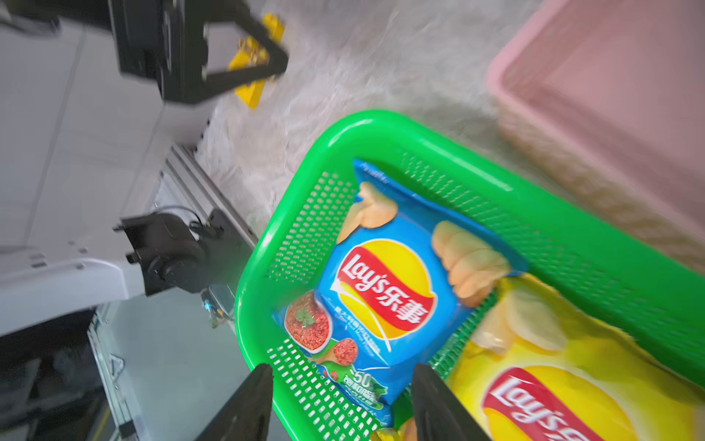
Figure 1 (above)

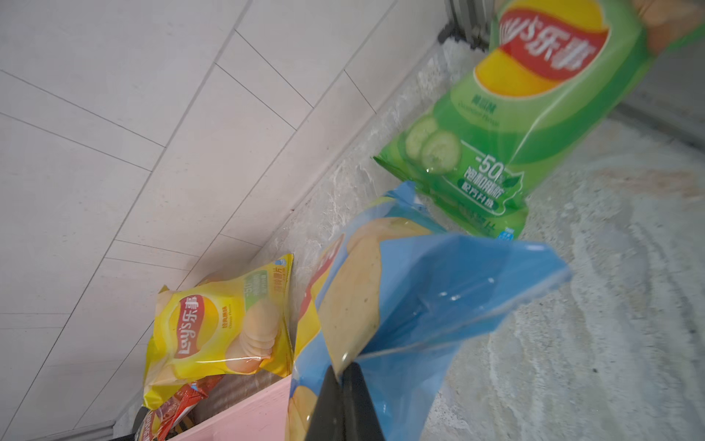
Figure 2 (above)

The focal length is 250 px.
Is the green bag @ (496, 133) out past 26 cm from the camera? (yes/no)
No.
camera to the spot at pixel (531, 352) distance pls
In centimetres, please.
About 20.5 cm.
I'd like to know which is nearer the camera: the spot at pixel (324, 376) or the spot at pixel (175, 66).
The spot at pixel (324, 376).
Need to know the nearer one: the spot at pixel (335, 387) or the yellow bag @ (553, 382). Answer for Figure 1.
The yellow bag @ (553, 382).
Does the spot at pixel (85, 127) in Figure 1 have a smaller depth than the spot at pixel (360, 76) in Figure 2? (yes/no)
No.
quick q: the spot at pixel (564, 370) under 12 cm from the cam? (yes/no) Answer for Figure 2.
No.
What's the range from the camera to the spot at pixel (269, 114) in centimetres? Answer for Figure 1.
About 41.5 cm.
